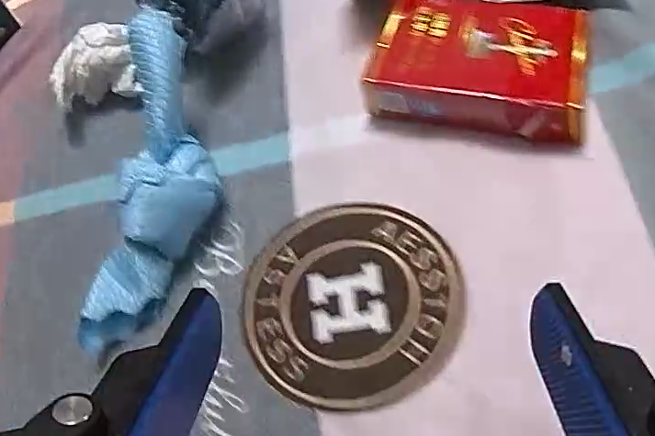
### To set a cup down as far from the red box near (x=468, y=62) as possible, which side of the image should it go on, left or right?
left

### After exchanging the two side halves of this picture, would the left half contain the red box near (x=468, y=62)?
yes

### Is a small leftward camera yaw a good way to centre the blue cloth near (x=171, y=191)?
yes

